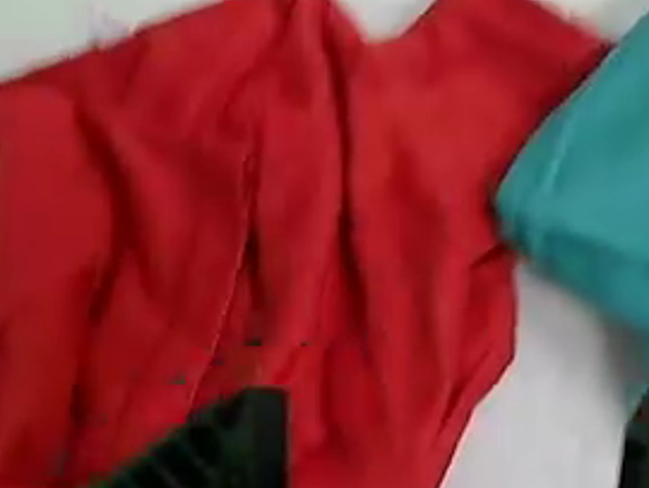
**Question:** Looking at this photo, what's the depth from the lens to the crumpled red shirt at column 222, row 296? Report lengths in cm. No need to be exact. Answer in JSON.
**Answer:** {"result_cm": 33}

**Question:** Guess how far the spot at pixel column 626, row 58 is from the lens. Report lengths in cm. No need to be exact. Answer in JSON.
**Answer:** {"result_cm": 31}

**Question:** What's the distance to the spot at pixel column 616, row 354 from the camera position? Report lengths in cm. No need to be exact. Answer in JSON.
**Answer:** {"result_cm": 31}

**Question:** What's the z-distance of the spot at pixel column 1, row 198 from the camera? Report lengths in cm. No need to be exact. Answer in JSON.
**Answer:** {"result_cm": 36}

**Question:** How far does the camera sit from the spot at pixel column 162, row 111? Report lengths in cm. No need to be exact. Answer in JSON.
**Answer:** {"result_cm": 36}

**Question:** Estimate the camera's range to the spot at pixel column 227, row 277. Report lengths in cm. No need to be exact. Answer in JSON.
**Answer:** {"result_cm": 33}

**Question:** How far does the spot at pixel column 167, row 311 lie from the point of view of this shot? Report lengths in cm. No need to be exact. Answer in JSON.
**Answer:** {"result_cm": 34}

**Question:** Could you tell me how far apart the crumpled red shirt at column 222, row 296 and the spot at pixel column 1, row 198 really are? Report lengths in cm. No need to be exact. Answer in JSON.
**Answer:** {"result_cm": 8}

